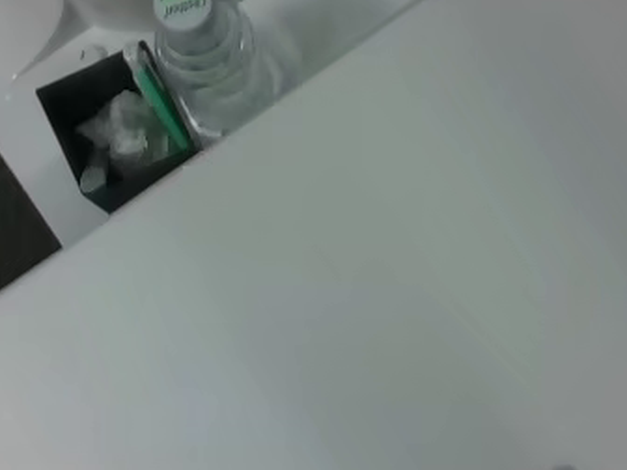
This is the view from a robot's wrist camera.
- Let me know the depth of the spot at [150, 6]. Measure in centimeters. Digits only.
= 71.3
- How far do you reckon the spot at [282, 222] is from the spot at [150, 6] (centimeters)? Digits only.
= 50.4
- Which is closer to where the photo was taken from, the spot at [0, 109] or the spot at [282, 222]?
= spot at [282, 222]
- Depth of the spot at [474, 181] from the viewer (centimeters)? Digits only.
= 23.7
